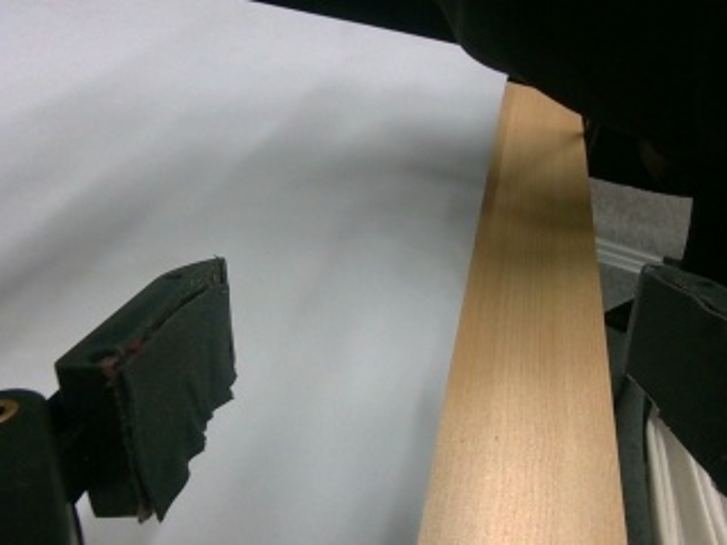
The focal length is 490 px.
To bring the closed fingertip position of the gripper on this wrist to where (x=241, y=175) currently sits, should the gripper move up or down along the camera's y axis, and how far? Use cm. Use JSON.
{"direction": "up", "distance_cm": 5.9}

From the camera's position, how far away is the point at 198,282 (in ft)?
0.286

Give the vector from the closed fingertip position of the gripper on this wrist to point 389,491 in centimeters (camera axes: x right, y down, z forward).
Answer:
(-0.6, 6.2, 4.3)

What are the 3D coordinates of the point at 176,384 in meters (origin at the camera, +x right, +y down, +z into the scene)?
(-0.029, 0.018, 0.078)

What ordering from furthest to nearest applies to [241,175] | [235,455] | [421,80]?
[421,80]
[241,175]
[235,455]

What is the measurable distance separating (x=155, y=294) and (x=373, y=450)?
0.107 metres

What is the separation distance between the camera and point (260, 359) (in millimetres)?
185

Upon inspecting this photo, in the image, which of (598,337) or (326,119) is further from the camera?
(326,119)

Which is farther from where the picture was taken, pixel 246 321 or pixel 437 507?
pixel 246 321

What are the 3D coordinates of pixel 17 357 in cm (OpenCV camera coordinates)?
(-12.0, 2.9, 17.4)

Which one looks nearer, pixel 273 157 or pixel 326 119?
pixel 273 157

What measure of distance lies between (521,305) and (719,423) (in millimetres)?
178

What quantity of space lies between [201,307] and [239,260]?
0.455ft

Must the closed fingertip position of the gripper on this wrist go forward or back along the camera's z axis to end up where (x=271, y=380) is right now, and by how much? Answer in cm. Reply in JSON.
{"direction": "forward", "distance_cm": 6.6}

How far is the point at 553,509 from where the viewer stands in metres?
0.175

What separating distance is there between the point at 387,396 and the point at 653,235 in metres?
1.438

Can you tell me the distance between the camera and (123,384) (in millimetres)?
66

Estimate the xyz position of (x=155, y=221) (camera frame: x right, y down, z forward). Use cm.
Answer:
(-9.6, -2.4, 23.3)

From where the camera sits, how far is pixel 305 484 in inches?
6.08

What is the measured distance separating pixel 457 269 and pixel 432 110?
0.533ft

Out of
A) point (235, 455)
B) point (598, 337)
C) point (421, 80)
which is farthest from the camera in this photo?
point (421, 80)

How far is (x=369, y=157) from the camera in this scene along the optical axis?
0.294 m

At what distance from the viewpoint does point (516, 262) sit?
0.896ft

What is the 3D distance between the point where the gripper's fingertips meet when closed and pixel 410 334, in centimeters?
9.1

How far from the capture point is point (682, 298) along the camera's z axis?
0.081 meters

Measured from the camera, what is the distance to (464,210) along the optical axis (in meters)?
0.269

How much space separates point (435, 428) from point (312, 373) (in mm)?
49
